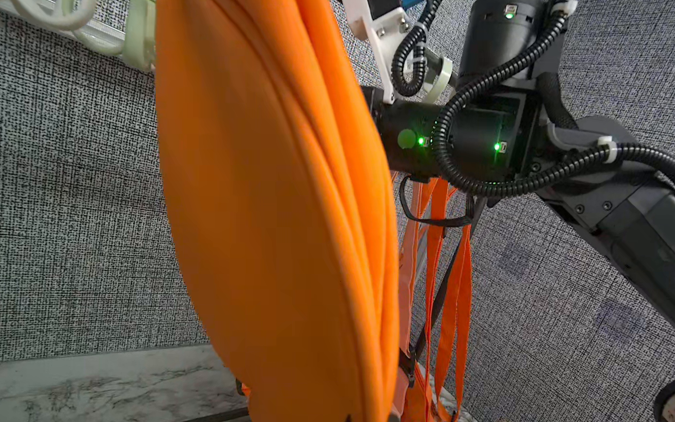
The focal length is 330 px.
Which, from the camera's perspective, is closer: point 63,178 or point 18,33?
point 18,33

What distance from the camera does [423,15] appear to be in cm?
25.7

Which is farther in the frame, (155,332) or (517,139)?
(155,332)

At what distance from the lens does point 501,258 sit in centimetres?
76.5

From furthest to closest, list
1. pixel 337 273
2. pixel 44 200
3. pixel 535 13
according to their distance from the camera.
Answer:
pixel 44 200, pixel 535 13, pixel 337 273

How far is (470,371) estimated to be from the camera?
780 mm

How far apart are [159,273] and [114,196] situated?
143mm

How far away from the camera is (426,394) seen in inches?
18.76

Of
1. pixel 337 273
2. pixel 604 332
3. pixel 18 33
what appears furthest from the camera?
pixel 604 332

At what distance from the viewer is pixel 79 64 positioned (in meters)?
0.50

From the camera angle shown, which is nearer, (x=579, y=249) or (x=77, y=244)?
(x=77, y=244)

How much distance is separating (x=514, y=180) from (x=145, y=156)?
1.822 feet

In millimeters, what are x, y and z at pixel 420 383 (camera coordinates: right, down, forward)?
(138, 267, 506)

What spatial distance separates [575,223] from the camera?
0.768 ft

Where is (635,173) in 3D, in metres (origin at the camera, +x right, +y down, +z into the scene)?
(0.202, -0.024, 0.207)

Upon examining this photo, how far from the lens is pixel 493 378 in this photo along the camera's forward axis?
0.73 m

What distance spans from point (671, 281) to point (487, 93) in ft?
0.58

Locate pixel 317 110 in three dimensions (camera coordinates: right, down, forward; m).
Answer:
(-0.004, -0.020, 0.073)

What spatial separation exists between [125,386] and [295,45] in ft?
2.02

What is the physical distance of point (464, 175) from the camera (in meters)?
0.24

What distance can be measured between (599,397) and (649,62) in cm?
61.8

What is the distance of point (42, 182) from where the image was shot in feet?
1.69
